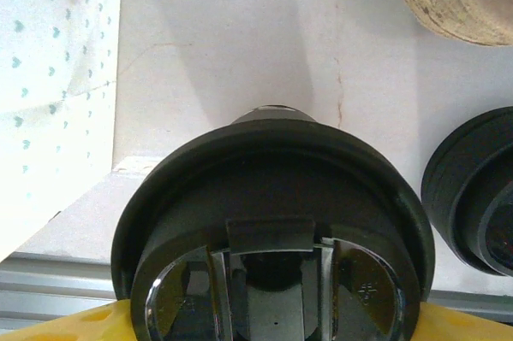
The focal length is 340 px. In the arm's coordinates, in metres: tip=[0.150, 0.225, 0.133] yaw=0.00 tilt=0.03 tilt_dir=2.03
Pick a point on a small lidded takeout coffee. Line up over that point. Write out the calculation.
Small lidded takeout coffee: at (273, 274)
Going straight down, the gripper lands at: (276, 317)
Offset right in the image ≈ -0.001 m
Offset up in the image ≈ 0.020 m
Image right, in the arm's axes = (cos(yaw), sin(yaw)) = (cos(0.00), sin(0.00)) = (1.000, 0.000)
Image up, in the arm's axes = (-sin(yaw), cos(yaw)) = (0.000, 1.000)
Move = offset right × image right + offset up × image up = -0.001 × (1.000, 0.000) + 0.020 × (0.000, 1.000) = (-0.001, 0.020) m
Target = tip + move = (0.150, 0.225) + (-0.001, 0.020) = (0.149, 0.245) m
Length of the move = √((-0.001)² + 0.020²) = 0.02002 m
Lined up to begin with (within 0.02 m)? 0.02002 ≥ 0.02, so no
